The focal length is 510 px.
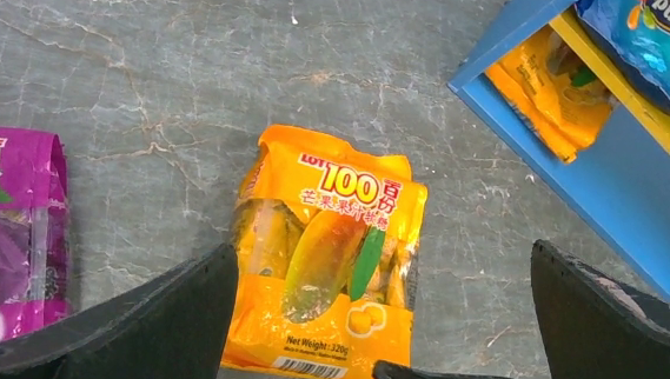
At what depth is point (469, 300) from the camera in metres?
0.446

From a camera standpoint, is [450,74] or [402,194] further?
[450,74]

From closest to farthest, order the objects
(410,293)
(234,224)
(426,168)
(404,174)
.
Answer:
(234,224), (410,293), (404,174), (426,168)

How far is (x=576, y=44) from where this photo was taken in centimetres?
39.3

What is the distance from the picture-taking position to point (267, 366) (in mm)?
314

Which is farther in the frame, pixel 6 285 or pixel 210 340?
pixel 6 285

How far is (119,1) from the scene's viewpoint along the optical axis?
40.2 centimetres

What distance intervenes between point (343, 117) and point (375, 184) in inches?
4.27

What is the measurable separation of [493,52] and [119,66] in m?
0.306

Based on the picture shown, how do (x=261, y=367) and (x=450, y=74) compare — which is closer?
(x=261, y=367)

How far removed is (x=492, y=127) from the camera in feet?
1.684

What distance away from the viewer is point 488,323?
0.447 m

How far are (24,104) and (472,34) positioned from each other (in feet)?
1.369

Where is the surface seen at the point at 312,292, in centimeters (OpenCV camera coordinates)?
(-1.3, 6.4, 31.8)

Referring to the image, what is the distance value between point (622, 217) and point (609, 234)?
0.106 feet

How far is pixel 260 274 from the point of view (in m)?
0.311

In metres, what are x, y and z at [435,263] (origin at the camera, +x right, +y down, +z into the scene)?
(0.089, 0.065, 0.444)

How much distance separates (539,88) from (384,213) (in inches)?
8.74

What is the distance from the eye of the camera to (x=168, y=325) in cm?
10.6

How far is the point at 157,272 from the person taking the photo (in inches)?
14.07

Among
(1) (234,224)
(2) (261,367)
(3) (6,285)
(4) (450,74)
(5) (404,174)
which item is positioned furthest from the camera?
(4) (450,74)

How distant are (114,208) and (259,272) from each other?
0.119 meters

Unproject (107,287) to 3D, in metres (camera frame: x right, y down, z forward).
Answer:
(-0.146, 0.064, 0.344)
